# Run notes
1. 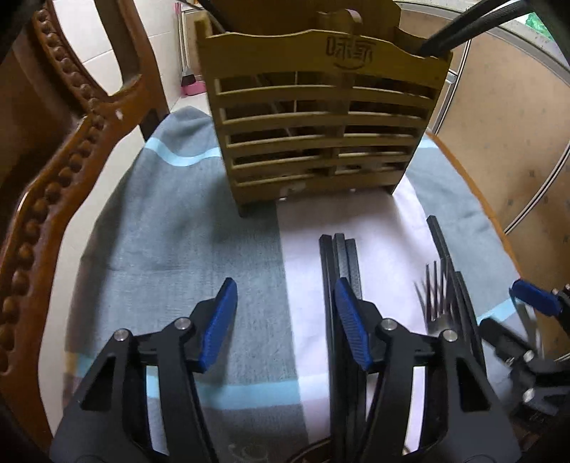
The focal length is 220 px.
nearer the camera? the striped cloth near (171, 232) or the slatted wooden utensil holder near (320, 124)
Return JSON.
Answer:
{"value": "slatted wooden utensil holder"}
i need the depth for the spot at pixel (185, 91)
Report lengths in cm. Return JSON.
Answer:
{"value_cm": 133.9}
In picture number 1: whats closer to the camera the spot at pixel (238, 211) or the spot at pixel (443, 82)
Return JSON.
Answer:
{"value": "spot at pixel (443, 82)"}
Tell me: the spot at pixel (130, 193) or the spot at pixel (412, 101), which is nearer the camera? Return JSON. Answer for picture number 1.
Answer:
{"value": "spot at pixel (412, 101)"}
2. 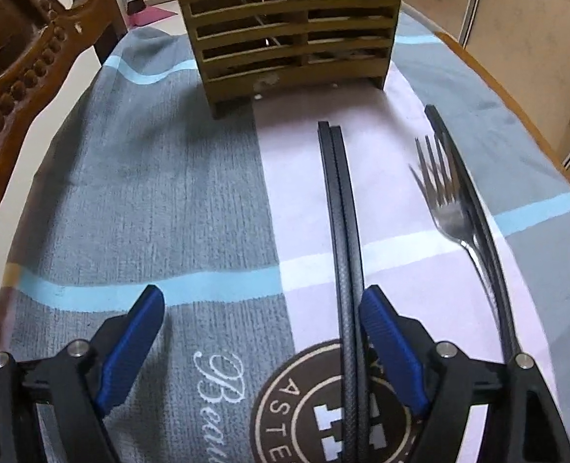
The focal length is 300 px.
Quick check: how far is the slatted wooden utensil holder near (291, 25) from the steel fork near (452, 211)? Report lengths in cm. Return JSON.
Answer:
{"value_cm": 14.6}
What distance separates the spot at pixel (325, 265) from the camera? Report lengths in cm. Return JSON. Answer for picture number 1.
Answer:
{"value_cm": 14.0}
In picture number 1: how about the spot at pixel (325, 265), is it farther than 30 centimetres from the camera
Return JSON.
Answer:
{"value": false}
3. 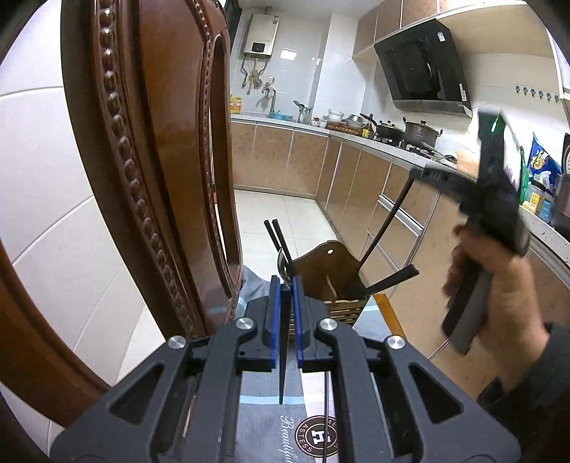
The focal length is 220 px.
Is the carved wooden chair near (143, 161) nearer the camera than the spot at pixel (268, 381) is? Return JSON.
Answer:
{"value": true}
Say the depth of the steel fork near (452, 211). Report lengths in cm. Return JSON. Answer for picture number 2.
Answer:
{"value_cm": 15.4}
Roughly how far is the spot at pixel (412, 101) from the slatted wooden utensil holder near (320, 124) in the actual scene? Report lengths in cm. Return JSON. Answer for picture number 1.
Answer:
{"value_cm": 6.3}
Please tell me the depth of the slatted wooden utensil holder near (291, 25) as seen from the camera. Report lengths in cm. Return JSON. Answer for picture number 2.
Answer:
{"value_cm": 15.2}
